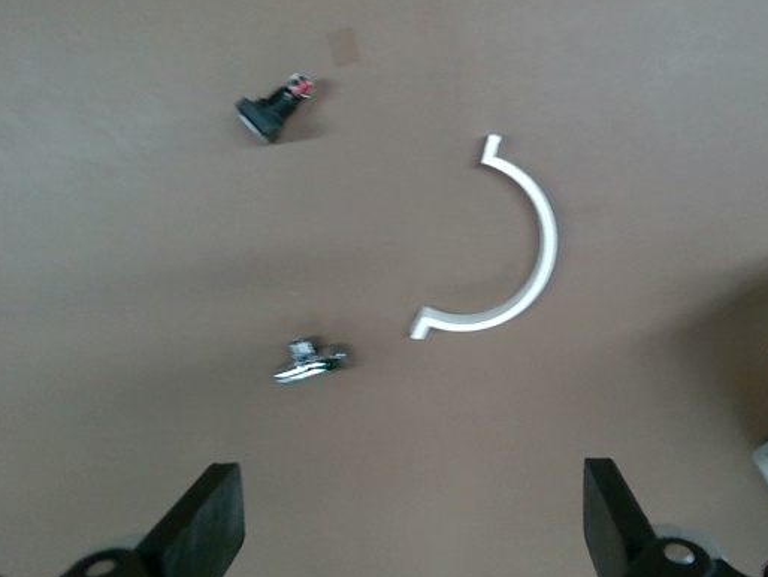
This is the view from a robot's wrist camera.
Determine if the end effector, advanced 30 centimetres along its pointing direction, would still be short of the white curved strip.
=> Yes
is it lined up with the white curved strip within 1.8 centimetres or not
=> No
